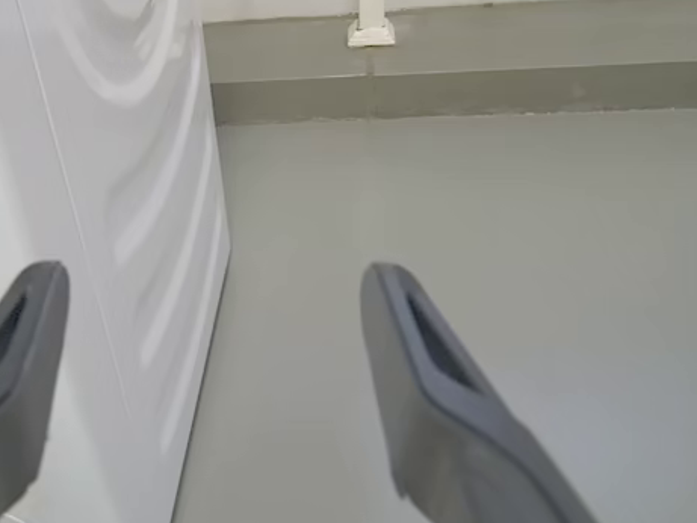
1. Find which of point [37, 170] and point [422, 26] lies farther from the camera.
point [422, 26]
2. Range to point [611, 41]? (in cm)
around 120.8 cm
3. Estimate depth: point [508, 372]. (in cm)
around 76.5 cm
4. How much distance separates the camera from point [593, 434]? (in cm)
around 70.7 cm
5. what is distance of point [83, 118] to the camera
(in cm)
around 40.1 cm
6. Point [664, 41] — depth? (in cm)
around 119.3 cm
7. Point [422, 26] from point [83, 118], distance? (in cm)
around 99.7 cm
